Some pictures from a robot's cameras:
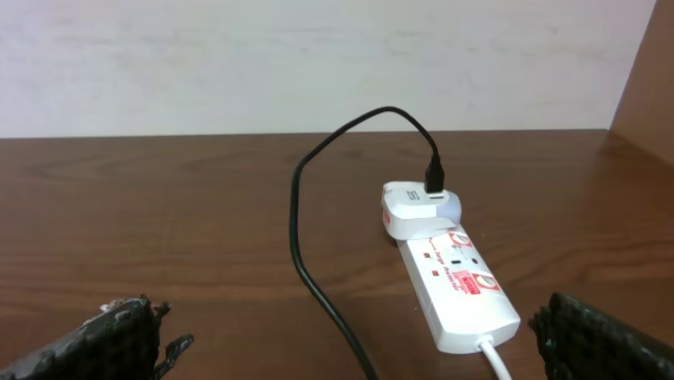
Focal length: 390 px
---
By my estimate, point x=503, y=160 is 543 millimetres from the camera.
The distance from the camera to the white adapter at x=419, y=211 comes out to 341 millimetres.
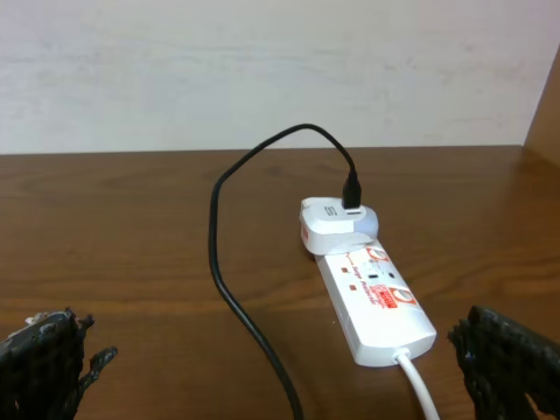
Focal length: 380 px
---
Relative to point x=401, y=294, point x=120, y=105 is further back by 247 millimetres.
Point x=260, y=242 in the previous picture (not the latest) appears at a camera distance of 373 millimetres.
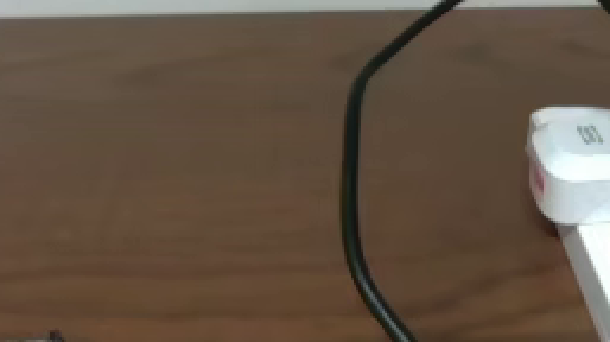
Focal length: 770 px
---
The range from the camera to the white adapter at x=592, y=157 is 327 millimetres.
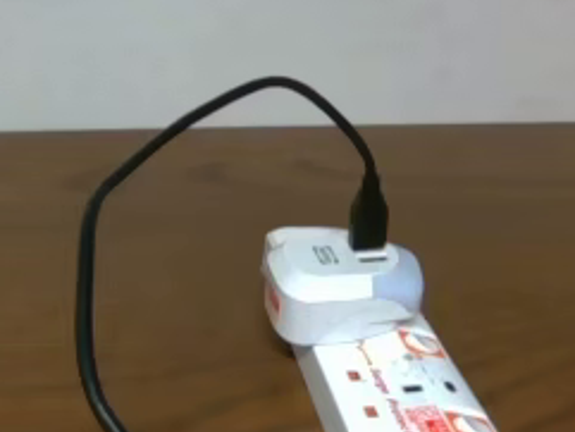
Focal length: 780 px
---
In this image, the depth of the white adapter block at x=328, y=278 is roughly 349 millimetres.
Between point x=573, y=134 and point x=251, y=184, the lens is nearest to point x=251, y=184.
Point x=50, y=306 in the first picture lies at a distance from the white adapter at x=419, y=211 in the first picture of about 312 millimetres.
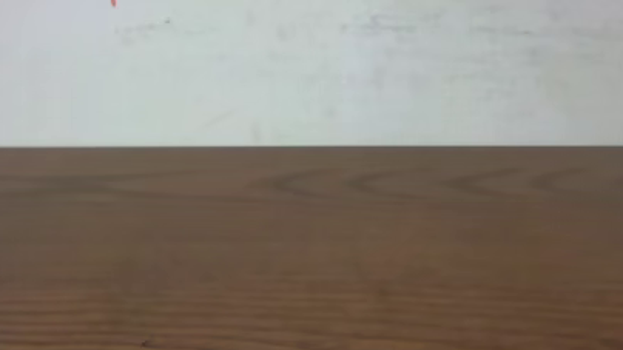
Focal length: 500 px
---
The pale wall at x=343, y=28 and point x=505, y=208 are 263 millimetres apart.
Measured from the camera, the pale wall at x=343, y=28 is 567 millimetres away.
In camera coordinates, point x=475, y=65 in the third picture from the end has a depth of 513 millimetres.
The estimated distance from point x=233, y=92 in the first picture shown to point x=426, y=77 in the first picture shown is 293 millimetres.
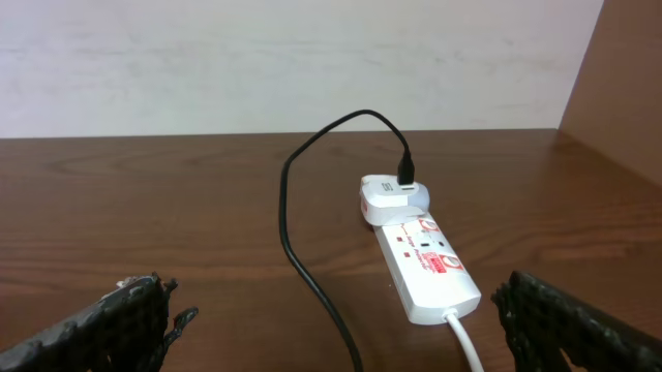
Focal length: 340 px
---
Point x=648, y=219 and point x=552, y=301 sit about 477 millimetres from each other.
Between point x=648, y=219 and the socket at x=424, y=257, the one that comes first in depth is the socket at x=424, y=257.
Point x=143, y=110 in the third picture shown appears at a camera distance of 498 millimetres.
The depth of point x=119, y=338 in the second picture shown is 285 millimetres.
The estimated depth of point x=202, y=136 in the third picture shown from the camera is 464 millimetres.
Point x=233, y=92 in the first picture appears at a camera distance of 573 millimetres.
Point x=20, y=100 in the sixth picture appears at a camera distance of 531 millimetres.
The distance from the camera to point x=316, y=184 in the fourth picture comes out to 540 millimetres.
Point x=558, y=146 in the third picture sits 337 millimetres from the camera.
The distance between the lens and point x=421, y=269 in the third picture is 350 millimetres.
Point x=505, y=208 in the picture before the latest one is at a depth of 483 millimetres.
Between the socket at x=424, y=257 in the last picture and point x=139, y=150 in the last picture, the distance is 473 millimetres.
